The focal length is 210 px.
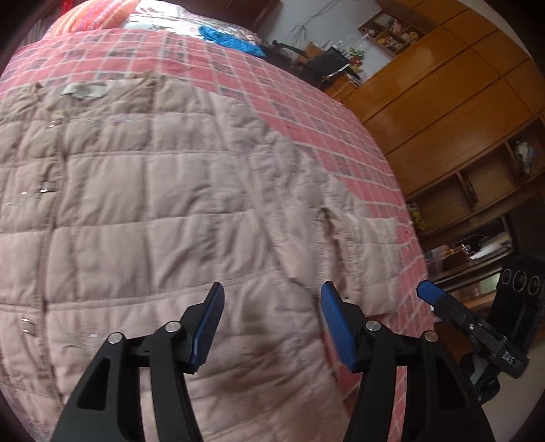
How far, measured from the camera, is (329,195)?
0.877 ft

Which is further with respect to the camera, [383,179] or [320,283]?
[383,179]

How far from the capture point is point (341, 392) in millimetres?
159

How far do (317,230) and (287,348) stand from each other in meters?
0.124

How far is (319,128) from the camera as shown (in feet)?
1.148

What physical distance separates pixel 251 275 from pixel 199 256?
0.045m

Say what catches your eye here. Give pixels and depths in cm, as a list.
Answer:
- beige quilted jacket [164, 204]: 14.3 cm

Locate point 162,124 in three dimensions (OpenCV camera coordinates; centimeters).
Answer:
(-10.7, -10.6, 16.5)

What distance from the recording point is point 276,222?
197mm

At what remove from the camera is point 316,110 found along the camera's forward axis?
1.265ft

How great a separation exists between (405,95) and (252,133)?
1.666 m

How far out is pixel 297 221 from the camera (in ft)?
0.690

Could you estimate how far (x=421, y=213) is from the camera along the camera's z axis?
1354mm

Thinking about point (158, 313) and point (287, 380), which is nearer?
point (158, 313)

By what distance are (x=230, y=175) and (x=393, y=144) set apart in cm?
161.0

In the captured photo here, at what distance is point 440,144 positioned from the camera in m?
0.980

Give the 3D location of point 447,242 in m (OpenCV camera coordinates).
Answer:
(1.571, 0.090, 1.383)

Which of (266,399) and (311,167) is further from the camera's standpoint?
(311,167)
